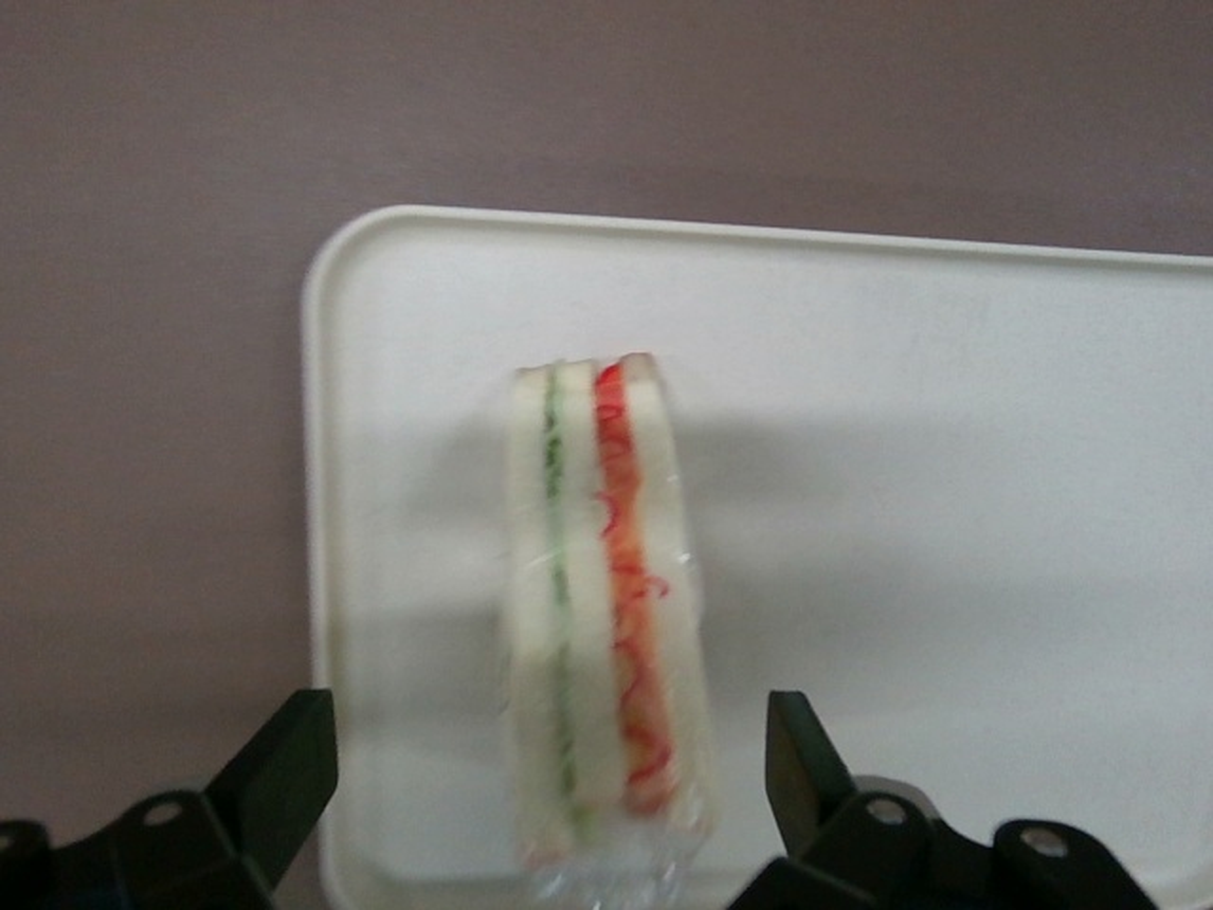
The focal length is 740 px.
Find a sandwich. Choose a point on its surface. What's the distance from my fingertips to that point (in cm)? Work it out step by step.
Where the fingertips would meet: pixel (557, 700), depth ≈ 16.3 cm
Sandwich: pixel (597, 607), depth ≈ 18.4 cm
Ahead = object depth - fingertip depth = 18.4 - 16.3 = 2.1 cm
Right of the fingertips ≈ 0.9 cm
Down from the fingertips ≈ -1.7 cm
Distance = √(ahead² + right² + down²) = √(2.1² + 0.9² + (-1.7)²) = 2.8 cm
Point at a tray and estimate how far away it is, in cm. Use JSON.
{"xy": [946, 476], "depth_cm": 27.5}
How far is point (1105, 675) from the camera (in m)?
0.298
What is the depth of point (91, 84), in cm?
22.5
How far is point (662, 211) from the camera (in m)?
0.248
